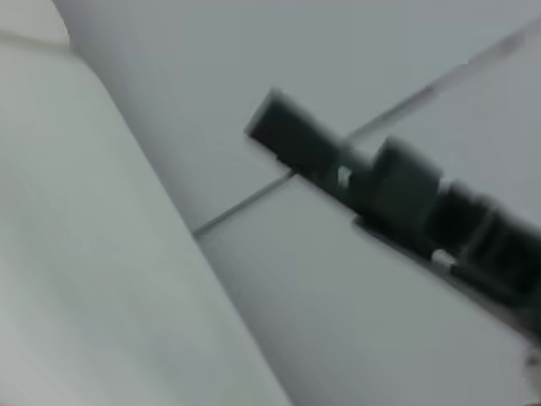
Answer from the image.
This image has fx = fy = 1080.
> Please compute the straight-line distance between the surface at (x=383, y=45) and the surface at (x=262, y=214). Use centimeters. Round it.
Approx. 15 centimeters
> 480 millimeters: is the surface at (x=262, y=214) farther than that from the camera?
Yes
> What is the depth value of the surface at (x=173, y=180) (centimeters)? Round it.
Approx. 84 centimeters
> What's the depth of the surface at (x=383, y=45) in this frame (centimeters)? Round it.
Approx. 79 centimeters
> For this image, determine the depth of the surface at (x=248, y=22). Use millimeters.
Approx. 812 millimeters
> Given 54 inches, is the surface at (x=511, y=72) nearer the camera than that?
Yes
